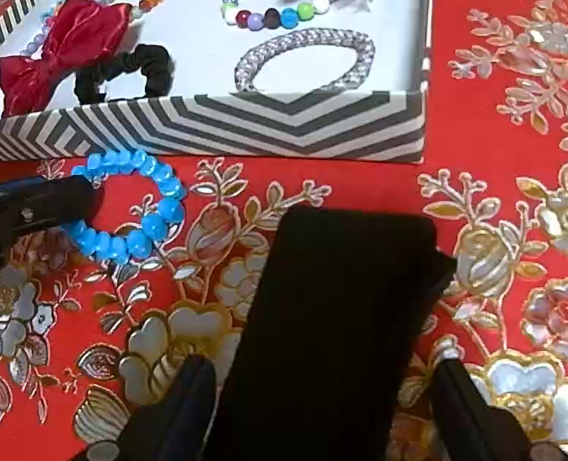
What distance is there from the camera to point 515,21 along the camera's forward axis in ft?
0.60

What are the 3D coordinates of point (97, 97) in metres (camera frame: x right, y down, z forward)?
(-0.103, -0.073, 0.223)

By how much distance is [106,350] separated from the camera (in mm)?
153

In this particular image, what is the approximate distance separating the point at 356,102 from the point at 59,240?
14.4cm

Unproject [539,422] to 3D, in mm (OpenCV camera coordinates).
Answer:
(73, 55, 104)

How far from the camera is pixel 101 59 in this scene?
0.738 ft

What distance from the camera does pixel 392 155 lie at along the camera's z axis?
0.15 meters

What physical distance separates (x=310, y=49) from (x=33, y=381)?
19.3 centimetres

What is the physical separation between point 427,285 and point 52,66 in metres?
0.26

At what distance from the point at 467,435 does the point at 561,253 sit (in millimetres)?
79

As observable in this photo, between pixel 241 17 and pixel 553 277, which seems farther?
pixel 241 17

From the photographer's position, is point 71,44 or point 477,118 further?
point 71,44

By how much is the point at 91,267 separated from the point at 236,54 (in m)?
0.12

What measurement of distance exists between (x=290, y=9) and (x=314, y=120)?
0.10 m

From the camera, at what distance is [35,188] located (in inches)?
6.10

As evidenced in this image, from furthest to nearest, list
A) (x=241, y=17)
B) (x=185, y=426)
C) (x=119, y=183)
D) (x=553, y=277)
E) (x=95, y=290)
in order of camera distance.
(x=241, y=17) > (x=119, y=183) > (x=95, y=290) > (x=553, y=277) > (x=185, y=426)

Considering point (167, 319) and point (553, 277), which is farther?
point (167, 319)

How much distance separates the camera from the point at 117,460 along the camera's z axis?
0.236 ft

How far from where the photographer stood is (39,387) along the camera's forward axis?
0.15 metres

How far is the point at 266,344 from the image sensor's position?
11.7 cm

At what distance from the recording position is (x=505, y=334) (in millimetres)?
120

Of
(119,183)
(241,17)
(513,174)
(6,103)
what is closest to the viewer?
(513,174)

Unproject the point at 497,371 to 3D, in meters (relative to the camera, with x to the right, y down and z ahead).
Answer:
(0.062, 0.041, 0.115)
